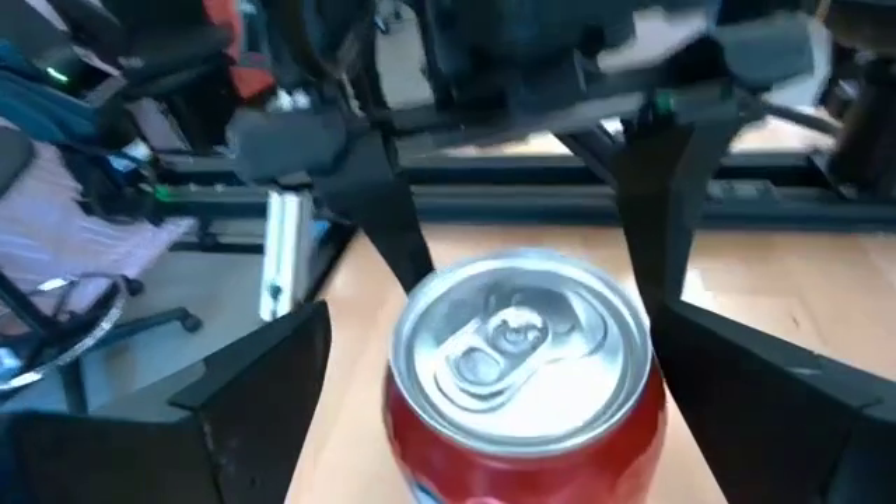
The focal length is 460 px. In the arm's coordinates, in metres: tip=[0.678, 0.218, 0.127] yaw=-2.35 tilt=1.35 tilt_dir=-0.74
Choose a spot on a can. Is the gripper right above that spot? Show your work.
Can: pixel (521, 378)
Going straight down, the gripper lands at: (490, 327)
Error right in the picture ~ 0.005 m
Error up in the picture ~ -0.013 m
Picture right, in the arm's axes = (cos(yaw), sin(yaw)) = (cos(-2.35), sin(-2.35)) = (-0.703, -0.711)
Picture up, in the arm's axes = (-sin(yaw), cos(yaw)) = (0.711, -0.703)
Move = error right * picture right + error up * picture up = 0.005 * (-0.703, -0.711) + (-0.013) * (0.711, -0.703) = (-0.013, 0.006) m
Target = tip + move = (0.678, 0.218) + (-0.013, 0.006) = (0.665, 0.224) m
Length of the move = sqrt((-0.013)**2 + 0.006**2) = 0.014 m
Lined up (within 0.02 m)? 0.014 < 0.02, so yes
